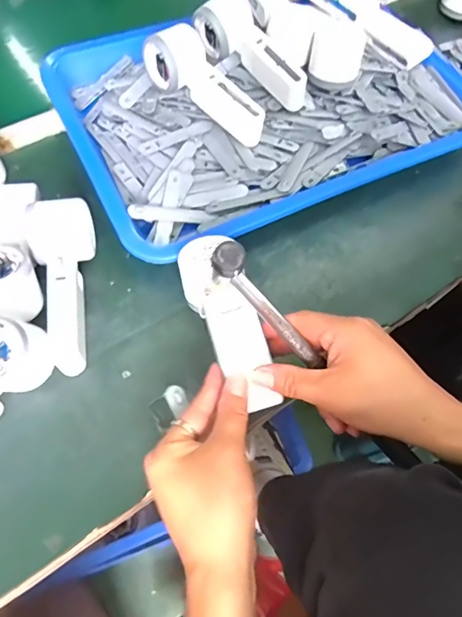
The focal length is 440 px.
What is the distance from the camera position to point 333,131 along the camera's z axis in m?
0.524

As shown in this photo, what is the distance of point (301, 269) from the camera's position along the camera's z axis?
1.508 ft

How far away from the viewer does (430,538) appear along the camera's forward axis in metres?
0.205

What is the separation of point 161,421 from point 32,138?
0.374 metres

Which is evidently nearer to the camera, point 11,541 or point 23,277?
point 11,541

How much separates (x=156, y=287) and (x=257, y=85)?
0.965 feet

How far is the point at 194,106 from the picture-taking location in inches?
21.13

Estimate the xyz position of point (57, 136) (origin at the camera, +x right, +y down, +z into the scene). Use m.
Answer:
(-0.205, -0.202, 0.527)

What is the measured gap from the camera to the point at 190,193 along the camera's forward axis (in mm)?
477

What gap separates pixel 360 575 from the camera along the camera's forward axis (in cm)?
20.2

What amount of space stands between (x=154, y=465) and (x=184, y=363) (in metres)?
0.131

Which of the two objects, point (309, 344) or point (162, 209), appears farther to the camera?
point (162, 209)

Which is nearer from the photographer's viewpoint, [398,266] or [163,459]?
[163,459]

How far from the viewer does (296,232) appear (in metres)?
0.483

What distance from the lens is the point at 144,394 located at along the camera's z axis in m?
0.388

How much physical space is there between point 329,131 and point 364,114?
49 millimetres

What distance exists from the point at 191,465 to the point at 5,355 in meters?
0.173

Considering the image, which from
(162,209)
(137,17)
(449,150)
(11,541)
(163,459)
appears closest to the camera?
(163,459)

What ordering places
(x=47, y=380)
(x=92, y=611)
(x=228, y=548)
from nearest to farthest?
1. (x=228, y=548)
2. (x=47, y=380)
3. (x=92, y=611)

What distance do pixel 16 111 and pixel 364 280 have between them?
3.017 feet

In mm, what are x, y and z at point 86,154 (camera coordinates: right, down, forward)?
(-150, -159, 462)

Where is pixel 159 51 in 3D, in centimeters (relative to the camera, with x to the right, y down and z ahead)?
(-8.1, -28.8, 50.6)

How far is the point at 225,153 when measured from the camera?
0.508m
